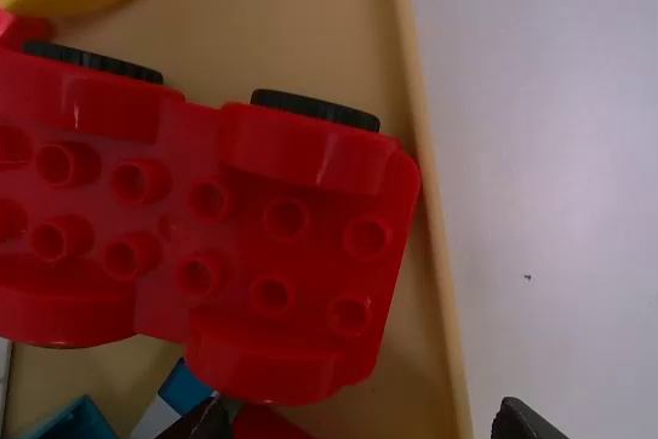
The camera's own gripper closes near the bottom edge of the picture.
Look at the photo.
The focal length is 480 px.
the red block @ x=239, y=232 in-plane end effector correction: 24 millimetres left, then 35 millimetres up
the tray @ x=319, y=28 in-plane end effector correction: 9 millimetres left, then 72 millimetres up
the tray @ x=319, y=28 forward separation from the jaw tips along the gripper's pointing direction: 48 millimetres
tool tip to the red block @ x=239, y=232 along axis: 18 millimetres
